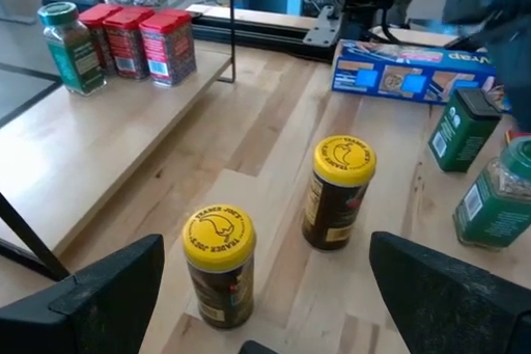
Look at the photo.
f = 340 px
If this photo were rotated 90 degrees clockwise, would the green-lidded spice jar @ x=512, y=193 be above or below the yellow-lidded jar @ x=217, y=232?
Below
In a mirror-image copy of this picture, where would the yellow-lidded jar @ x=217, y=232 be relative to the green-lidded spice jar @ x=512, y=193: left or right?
Right
